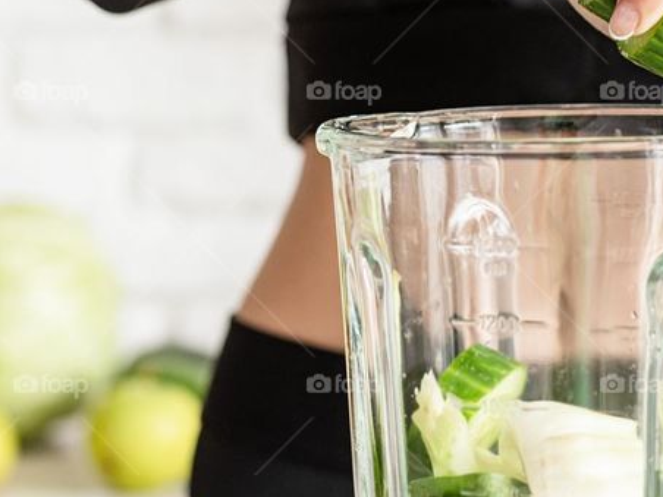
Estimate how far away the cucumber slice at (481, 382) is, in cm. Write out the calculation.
Edge pixels: (438, 376), (526, 376)
Actual size ≈ 2.0 cm
Size in the image = 526 − 438 = 88 px
Focal length ≈ 2030 px
Distance = focal length × actual size / size in the image = 2030 × 2.0 / 88 = 46.1 cm
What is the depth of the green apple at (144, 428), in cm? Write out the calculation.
Edge pixels: (144, 377), (144, 494)
Actual size ≈ 7.7 cm
Size in the image = 494 − 377 = 117 px
Distance = focal length × actual size / size in the image = 2030 × 7.7 / 117 = 133.6 cm
